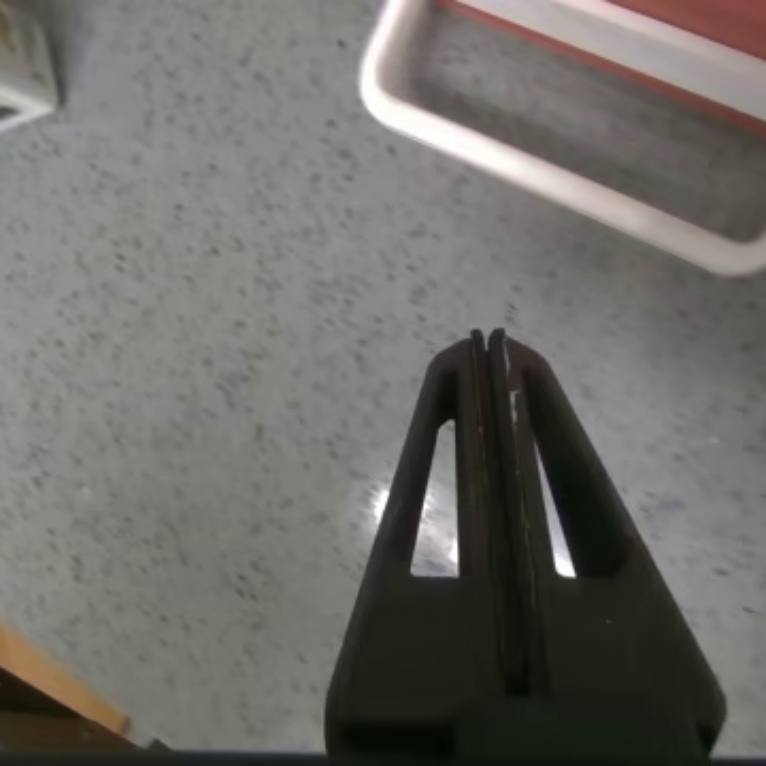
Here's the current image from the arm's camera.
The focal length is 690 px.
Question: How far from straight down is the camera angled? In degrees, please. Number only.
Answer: 18

